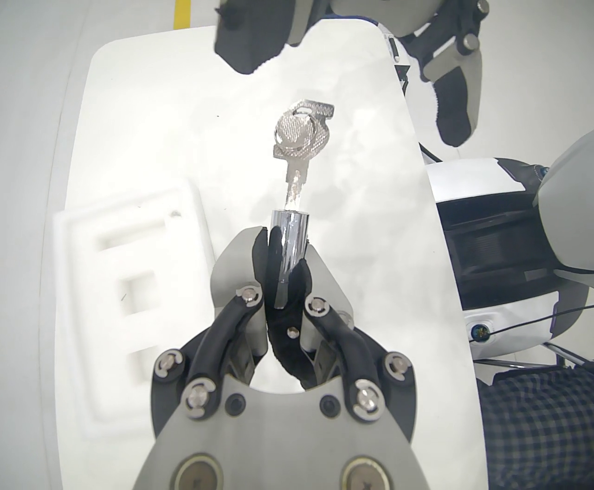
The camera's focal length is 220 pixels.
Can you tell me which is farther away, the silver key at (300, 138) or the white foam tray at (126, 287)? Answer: the white foam tray
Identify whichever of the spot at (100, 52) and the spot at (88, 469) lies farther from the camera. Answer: the spot at (100, 52)
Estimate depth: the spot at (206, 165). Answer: 36.3 cm
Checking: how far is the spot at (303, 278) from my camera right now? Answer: 10.3 cm
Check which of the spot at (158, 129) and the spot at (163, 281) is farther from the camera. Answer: the spot at (158, 129)
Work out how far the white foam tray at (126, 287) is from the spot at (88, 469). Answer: 25.3 cm
